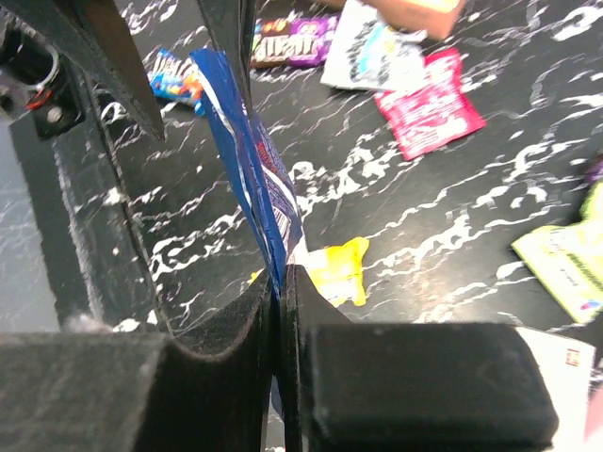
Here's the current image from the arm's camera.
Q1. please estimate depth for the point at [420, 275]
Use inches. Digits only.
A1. 14.1

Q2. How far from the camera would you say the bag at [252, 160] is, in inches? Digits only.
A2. 4.7

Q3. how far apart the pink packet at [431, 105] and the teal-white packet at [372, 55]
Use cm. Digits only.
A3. 8.1

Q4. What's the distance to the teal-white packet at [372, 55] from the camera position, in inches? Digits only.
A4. 15.0

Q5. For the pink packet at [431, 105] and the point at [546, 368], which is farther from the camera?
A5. pink packet at [431, 105]

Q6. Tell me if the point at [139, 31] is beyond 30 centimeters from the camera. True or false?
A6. True

